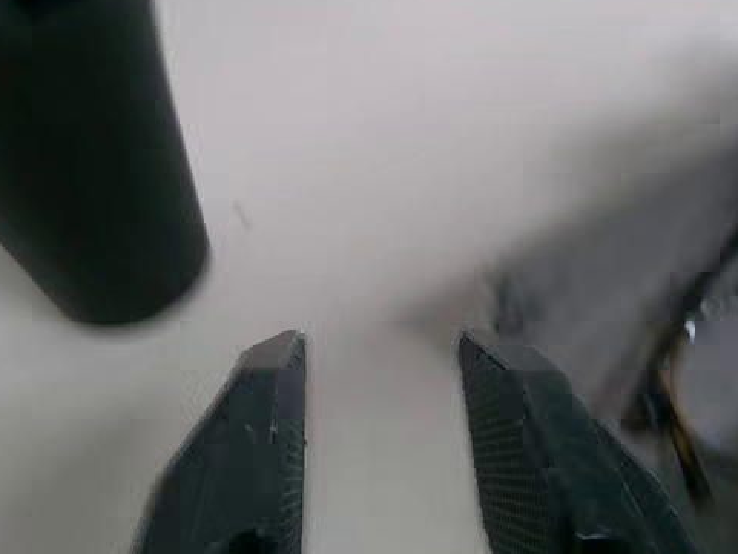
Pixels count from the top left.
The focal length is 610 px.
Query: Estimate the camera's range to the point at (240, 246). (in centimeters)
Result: Roughly 23.5cm.
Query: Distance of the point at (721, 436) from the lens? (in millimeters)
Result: Depth: 185mm.
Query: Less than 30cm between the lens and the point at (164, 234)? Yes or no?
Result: Yes
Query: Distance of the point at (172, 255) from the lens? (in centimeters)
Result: It's 20.7cm away.
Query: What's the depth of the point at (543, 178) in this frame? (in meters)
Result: It's about 0.254m away.
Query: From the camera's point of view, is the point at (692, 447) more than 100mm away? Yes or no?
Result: Yes
